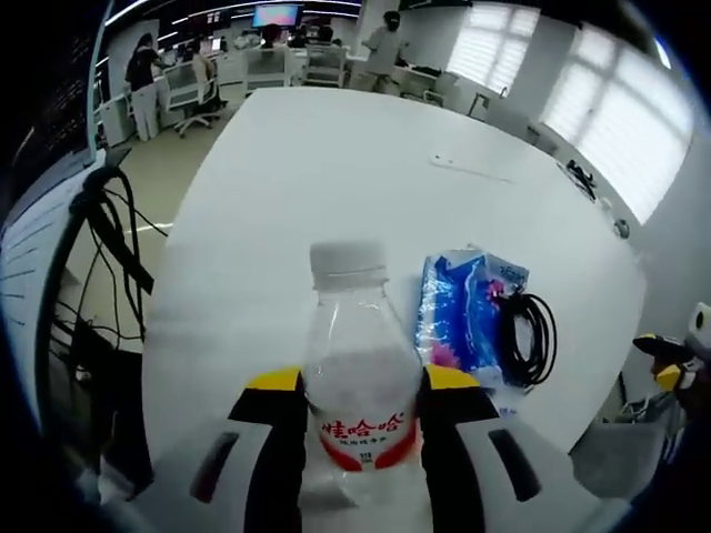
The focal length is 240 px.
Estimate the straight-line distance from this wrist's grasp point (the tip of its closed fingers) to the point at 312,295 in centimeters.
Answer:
11.3

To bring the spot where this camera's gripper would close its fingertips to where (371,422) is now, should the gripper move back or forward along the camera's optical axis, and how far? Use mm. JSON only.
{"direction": "back", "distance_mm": 49}

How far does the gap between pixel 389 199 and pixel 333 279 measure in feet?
0.910

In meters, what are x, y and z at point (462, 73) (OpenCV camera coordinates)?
(1.773, -3.408, 2.873)

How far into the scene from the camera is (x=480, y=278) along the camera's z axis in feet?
0.779

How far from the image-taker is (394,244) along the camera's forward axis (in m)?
0.286

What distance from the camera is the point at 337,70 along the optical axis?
2141 mm

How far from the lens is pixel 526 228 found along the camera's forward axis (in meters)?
0.393

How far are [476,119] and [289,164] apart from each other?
3.384 meters

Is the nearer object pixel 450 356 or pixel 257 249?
pixel 450 356

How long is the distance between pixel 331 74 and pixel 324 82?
0.444 feet

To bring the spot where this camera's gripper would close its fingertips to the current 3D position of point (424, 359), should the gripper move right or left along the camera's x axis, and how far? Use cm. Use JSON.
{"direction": "right", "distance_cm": 5.4}

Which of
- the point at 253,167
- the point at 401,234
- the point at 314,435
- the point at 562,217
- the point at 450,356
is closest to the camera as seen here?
the point at 314,435

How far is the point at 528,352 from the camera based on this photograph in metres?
0.217

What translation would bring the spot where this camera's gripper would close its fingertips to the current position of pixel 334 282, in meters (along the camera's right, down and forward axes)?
(-0.008, -0.044, -0.038)

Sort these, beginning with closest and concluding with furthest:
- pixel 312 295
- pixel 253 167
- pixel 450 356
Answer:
pixel 450 356, pixel 312 295, pixel 253 167

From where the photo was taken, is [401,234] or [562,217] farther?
[562,217]

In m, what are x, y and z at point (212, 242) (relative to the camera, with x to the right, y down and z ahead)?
(-0.177, -0.026, 0.235)

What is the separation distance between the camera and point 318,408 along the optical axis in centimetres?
8.1

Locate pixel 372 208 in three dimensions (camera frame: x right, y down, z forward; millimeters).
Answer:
(13, -78, 319)

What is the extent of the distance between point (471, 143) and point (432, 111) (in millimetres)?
280

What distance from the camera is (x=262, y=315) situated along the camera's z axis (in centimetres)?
20.2

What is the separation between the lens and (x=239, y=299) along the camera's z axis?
8.11 inches

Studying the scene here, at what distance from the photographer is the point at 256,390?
81 mm

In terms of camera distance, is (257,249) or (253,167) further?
(253,167)

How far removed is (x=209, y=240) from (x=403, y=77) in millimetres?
3427

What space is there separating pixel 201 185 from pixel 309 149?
20.3 centimetres
